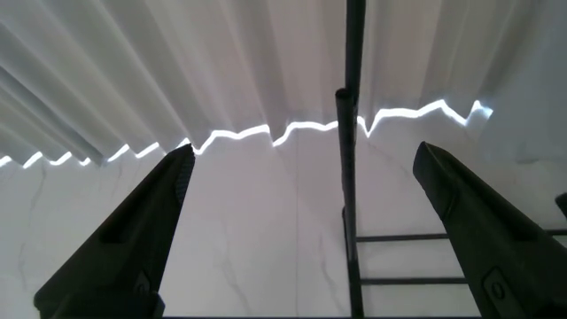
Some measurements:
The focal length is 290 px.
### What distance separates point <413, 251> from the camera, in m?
0.921 m.

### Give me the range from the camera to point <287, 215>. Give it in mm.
1069 mm.

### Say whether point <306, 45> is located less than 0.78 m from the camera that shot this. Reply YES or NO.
NO.

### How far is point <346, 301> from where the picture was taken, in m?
0.872 m.

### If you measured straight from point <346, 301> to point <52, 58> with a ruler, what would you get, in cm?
130.0 cm.

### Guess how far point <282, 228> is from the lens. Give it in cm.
104.6 cm.

